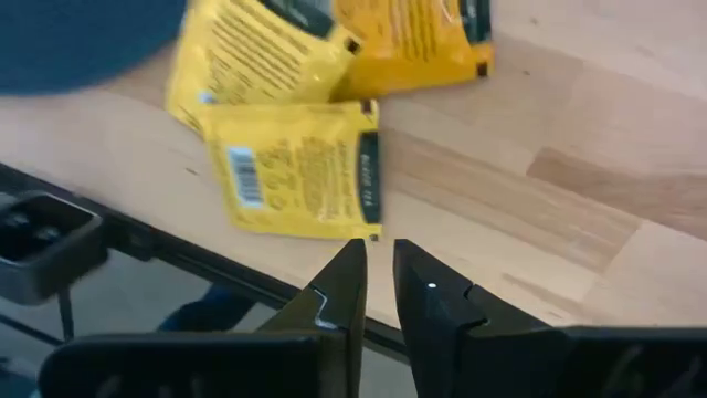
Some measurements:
### Camera distance of the spot at pixel x=615, y=29? Roughly is fine.
0.11 metres

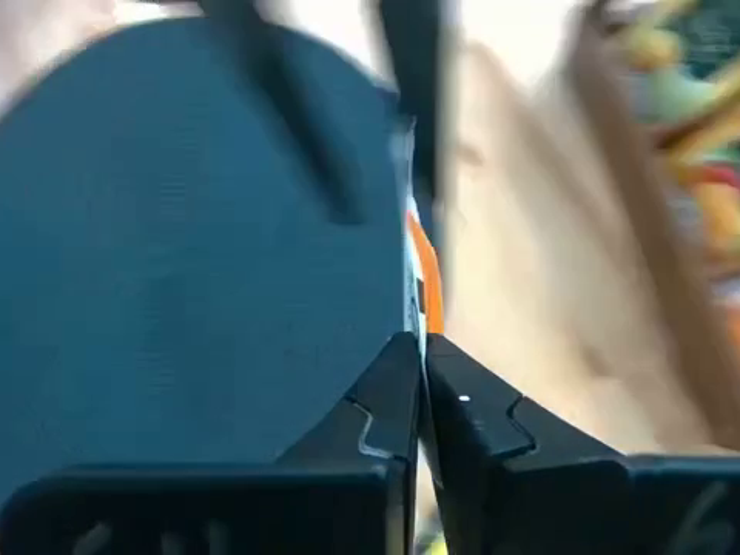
### Camera distance of the spot at pixel x=99, y=136? Roughly is fine.
0.37 metres

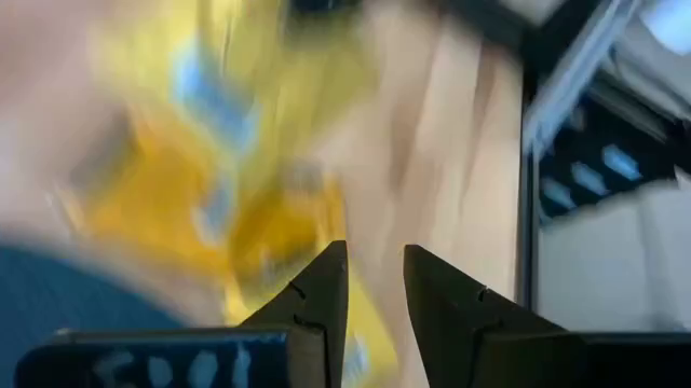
### Camera distance of the spot at pixel x=408, y=276? Roughly is fine.
0.10 metres

